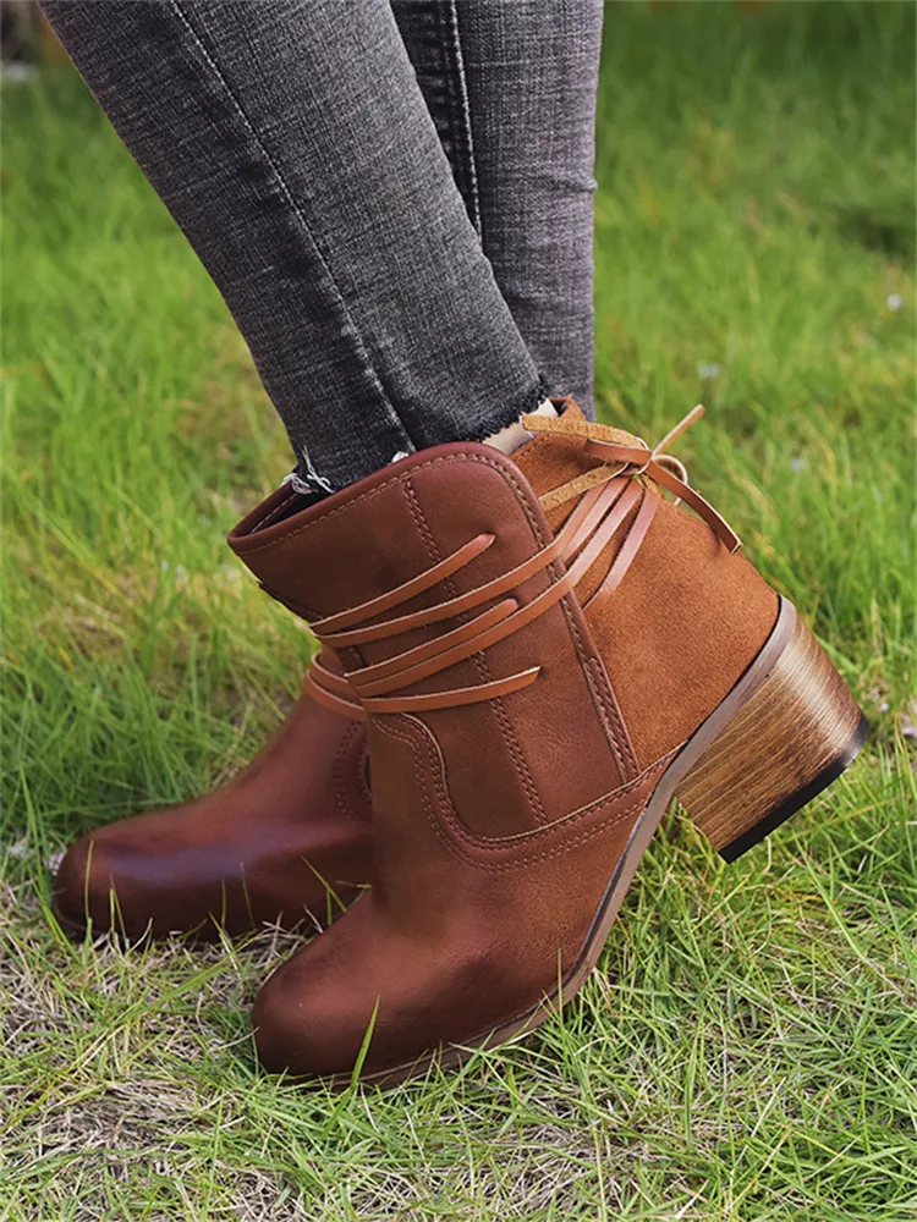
Relative to the camera, the leather lace near column 510, row 614 sits at a depth of 729 mm.
The distance from the camera to the boot sole near column 713, row 798 is 786 mm.
The camera sees the pair of brown ankle boots near column 478, row 743 at a depth of 743 mm.
